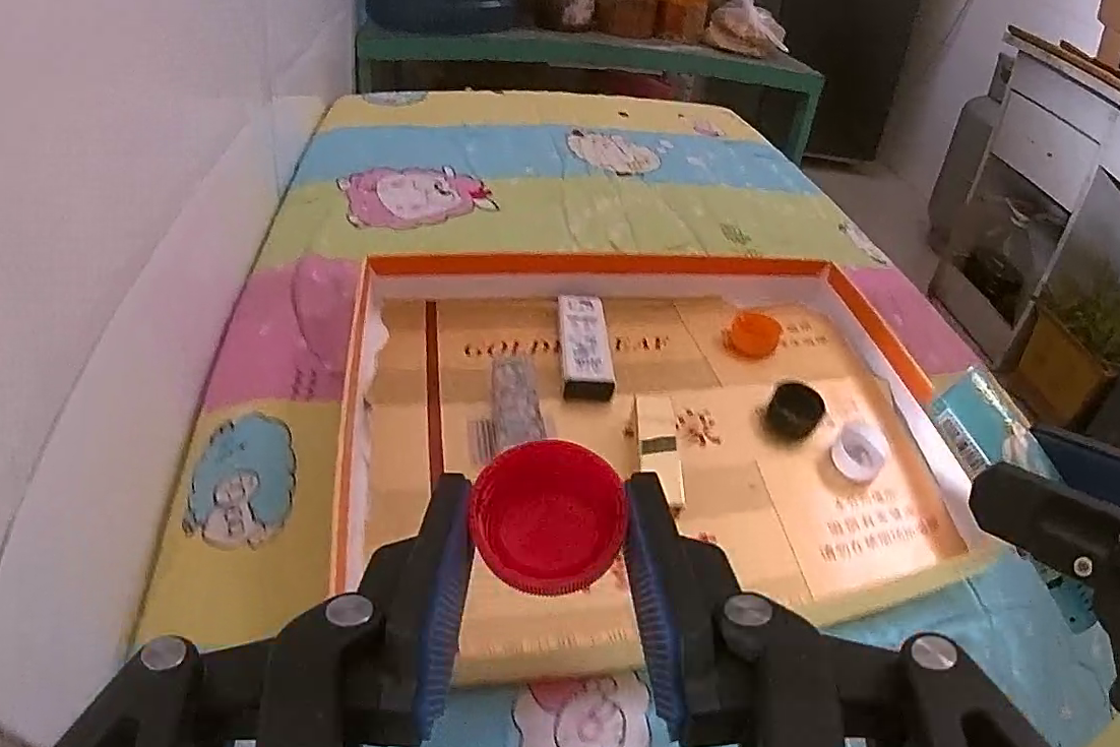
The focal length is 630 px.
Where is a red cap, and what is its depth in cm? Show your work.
Location: (549, 517)
Edges: (547, 439), (547, 596)
Size in the image = 596 − 439 = 157 px
Physical size ≈ 3.1 cm
Depth = focal length × physical size ÷ size in the image = 630 × 3.1 ÷ 157 = 12.4 cm
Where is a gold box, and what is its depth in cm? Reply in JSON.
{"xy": [661, 444], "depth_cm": 26.6}
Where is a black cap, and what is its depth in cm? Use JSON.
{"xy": [795, 409], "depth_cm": 29.8}
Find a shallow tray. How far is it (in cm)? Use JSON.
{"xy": [348, 434], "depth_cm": 24.4}
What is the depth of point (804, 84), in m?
1.00
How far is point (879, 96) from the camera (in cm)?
196.3
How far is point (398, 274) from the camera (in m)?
0.34
